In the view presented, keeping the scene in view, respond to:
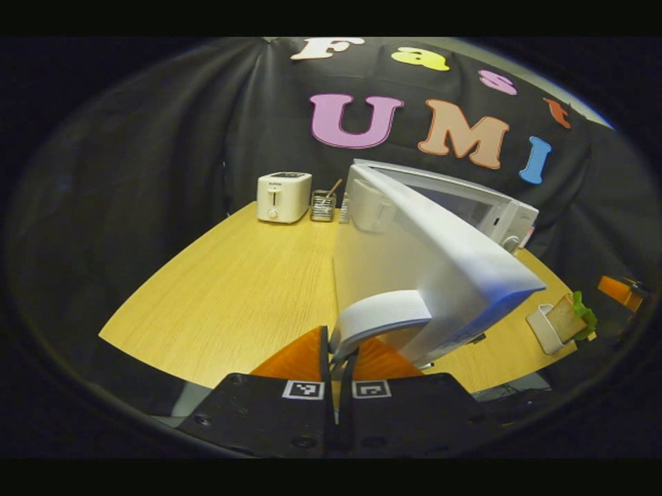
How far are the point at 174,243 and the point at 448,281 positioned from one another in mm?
797

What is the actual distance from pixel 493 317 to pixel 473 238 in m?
0.049

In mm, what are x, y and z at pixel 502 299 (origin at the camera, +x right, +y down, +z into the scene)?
(67, 23, 65)

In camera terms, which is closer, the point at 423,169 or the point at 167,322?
the point at 167,322

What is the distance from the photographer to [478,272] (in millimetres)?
76

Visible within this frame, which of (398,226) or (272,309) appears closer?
(398,226)

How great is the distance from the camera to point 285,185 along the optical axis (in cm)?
54.1

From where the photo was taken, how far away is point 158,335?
0.221m

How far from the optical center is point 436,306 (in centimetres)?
9.5

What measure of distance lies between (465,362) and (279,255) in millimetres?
420

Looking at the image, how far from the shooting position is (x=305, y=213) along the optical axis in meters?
0.733

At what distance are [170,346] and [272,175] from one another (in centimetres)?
58.1

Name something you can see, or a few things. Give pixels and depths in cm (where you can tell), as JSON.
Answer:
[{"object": "white door handle", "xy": [378, 317], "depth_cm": 10.0}, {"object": "wire holder", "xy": [323, 207]}, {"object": "white toaster", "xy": [283, 195], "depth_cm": 55.9}, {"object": "sandwich", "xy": [571, 315]}]

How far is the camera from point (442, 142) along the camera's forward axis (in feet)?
1.964

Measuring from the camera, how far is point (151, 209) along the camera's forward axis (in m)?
0.475

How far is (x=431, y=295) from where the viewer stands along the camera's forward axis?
0.329ft

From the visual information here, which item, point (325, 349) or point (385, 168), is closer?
point (325, 349)

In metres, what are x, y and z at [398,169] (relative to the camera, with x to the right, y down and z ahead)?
(0.114, -0.152, 0.343)
